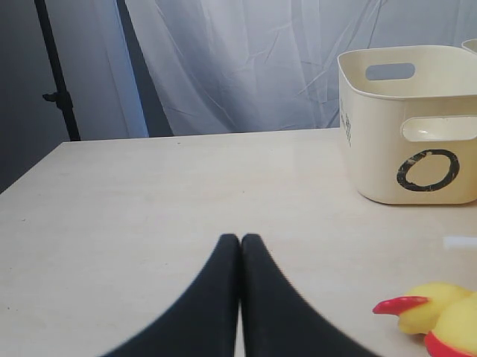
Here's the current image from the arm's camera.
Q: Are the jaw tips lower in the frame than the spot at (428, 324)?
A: No.
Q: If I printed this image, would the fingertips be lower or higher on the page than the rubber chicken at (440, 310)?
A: Higher.
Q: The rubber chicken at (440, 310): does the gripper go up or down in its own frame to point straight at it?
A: Down.
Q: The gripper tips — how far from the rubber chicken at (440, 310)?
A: 215 mm.
